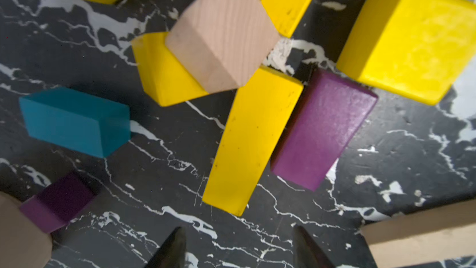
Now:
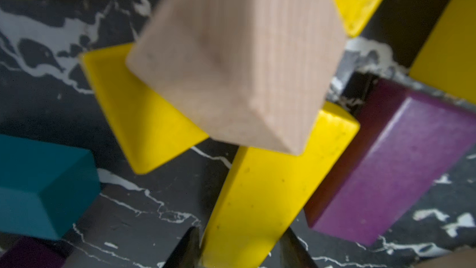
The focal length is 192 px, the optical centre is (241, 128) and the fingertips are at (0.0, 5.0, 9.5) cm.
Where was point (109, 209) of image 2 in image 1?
[133, 155]
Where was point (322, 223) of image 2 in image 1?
[279, 167]
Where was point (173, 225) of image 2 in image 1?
[177, 172]
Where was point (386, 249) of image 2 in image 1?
[338, 210]
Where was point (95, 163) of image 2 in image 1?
[130, 116]
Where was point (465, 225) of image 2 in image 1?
[396, 192]
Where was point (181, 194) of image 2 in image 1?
[185, 145]
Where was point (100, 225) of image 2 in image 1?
[124, 168]
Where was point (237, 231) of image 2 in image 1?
[229, 169]
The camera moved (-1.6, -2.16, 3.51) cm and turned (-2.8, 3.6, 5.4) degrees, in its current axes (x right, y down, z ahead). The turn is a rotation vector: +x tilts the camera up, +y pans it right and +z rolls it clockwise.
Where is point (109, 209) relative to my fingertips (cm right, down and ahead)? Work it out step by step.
Match in image 1: (133, 155)
Lens distortion: small
Without the rotation = (133, 155) rotated by (2.8, -3.6, -5.4) degrees = (120, 157)
Parallax in y = 157 − 209 = -52 px
Pixels from centre = 157 − 128 = 29 px
Depth = (focal length × move down − pixels from centre × move ahead) ÷ parallax = (192 × (-2.16) − 29 × 3.51) ÷ (-52) = (-414.72 − 101.79) ÷ (-52) = -516.51 ÷ (-52) = 9.9 cm
Right of the camera ≈ -6.8 cm
Down from the camera ≈ 4.0 cm
From the fingertips = (right, down, depth) − fingertips = (-6.8, 4.0, 9.9) − (0.0, 5.0, 9.5) = (-6.8, -1.0, 0.4) cm
Between the fingers? no
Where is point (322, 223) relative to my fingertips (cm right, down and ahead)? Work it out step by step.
Match in image 1: (279, 167)
Lens distortion: small
Without the rotation = (279, 167) rotated by (2.8, -3.6, -5.4) degrees = (269, 154)
Parallax in y = 154 − 223 = -69 px
Pixels from centre = 154 − 128 = 26 px
Depth = (focal length × move down − pixels from centre × move ahead) ÷ parallax = (192 × (-2.16) − 26 × 3.51) ÷ (-69) = (-414.72 − 91.26) ÷ (-69) = -505.98 ÷ (-69) = 7.3 cm
Right of the camera ≈ 3.1 cm
Down from the camera ≈ 3.4 cm
From the fingertips = (right, down, depth) − fingertips = (3.1, 3.4, 7.3) − (0.0, 5.0, 9.5) = (3.1, -1.6, -2.2) cm
Between the fingers? no
